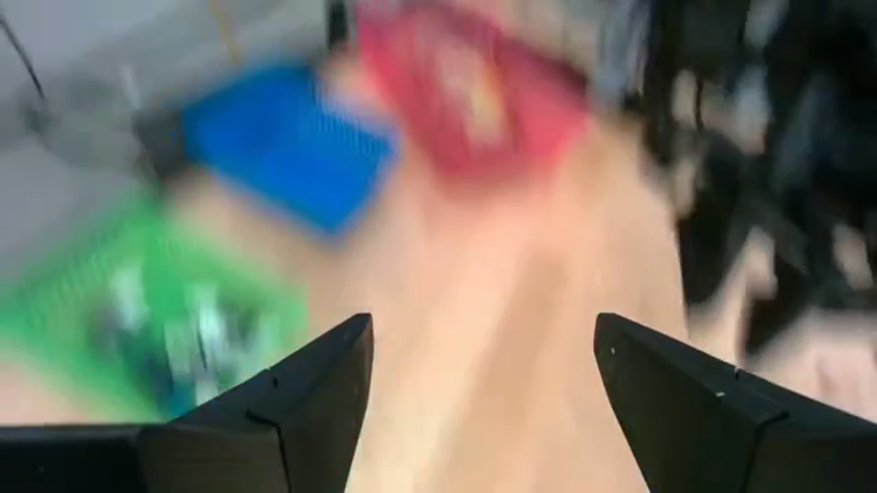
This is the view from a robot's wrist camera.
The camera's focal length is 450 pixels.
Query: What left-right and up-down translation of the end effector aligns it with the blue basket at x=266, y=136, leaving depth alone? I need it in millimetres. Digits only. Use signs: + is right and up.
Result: [-181, +14]
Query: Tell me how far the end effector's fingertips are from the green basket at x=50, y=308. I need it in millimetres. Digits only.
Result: 308
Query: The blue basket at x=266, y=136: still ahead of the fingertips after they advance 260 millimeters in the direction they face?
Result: yes
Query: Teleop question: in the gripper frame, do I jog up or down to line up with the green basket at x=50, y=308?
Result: down
